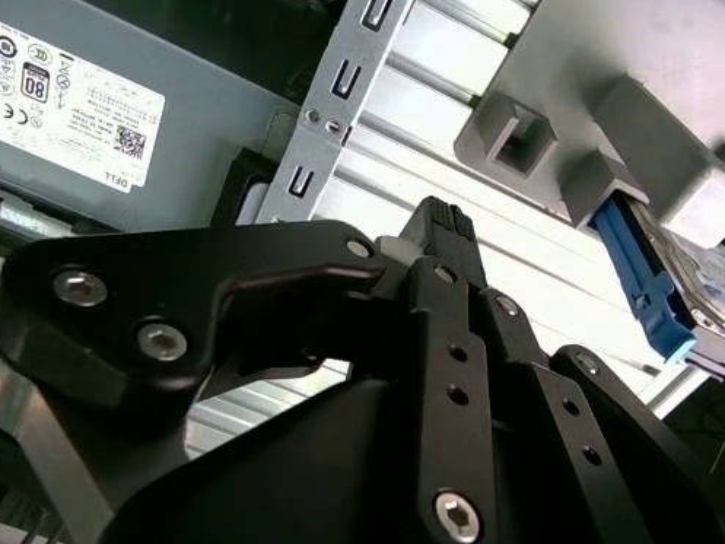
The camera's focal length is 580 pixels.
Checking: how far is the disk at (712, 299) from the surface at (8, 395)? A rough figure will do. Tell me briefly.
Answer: Roughly 271 mm.
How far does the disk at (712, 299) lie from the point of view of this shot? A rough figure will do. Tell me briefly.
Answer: I'd estimate 253 mm.
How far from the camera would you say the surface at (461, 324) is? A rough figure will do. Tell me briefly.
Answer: Roughly 108 mm from the viewpoint.
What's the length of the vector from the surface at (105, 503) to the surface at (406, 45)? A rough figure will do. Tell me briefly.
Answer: 314 mm
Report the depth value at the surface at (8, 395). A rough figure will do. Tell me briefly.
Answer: Looks like 78 mm.
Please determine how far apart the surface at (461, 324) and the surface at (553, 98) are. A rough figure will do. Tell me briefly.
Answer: Approximately 269 mm.
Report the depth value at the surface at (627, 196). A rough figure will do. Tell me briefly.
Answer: Around 322 mm.
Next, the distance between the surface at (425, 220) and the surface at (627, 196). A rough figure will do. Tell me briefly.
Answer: Approximately 220 mm.
